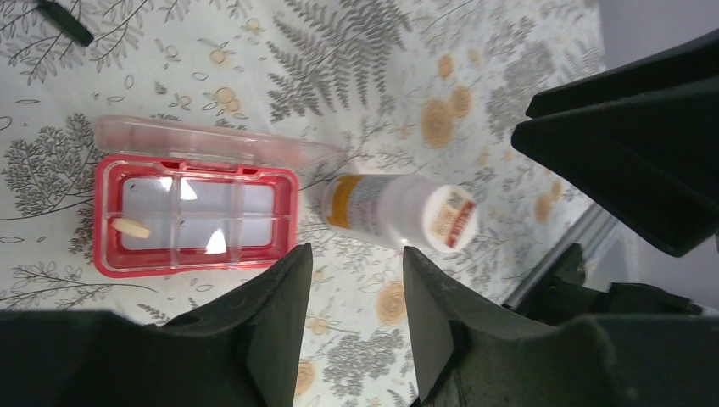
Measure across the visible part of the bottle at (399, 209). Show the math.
Actual span ≈ 4.5 cm
Edge pixels: (397, 249), (402, 175)
Apparent span = sqrt((402 - 397)^2 + (249 - 175)^2) = 74 px
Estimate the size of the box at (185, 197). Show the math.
Actual span ≈ 11.3 cm
Edge pixels: (95, 196), (297, 199)
Apparent span = sqrt((297 - 95)^2 + (199 - 196)^2) = 202 px
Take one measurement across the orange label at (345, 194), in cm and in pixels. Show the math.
Actual span ≈ 3.9 cm
Edge pixels: (337, 226), (351, 174)
Apparent span = sqrt((351 - 337)^2 + (226 - 174)^2) = 54 px
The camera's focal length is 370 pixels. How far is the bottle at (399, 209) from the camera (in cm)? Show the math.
Distance = focal length * actual span / apparent span = 370 * 4.5 / 74 = 22.5 cm
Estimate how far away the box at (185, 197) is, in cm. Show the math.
Distance = focal length * actual span / apparent span = 370 * 11.3 / 202 = 20.7 cm
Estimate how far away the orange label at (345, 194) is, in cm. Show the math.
Distance = focal length * actual span / apparent span = 370 * 3.9 / 54 = 26.7 cm
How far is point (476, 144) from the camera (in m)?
0.383
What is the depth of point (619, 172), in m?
0.147
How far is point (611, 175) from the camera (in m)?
0.149
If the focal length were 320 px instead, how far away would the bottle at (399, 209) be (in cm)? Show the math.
Distance = focal length * actual span / apparent span = 320 * 4.5 / 74 = 19.5 cm
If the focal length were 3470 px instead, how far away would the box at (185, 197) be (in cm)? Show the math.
Distance = focal length * actual span / apparent span = 3470 * 11.3 / 202 = 194.1 cm
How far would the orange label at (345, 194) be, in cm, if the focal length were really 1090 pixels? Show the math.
Distance = focal length * actual span / apparent span = 1090 * 3.9 / 54 = 78.7 cm
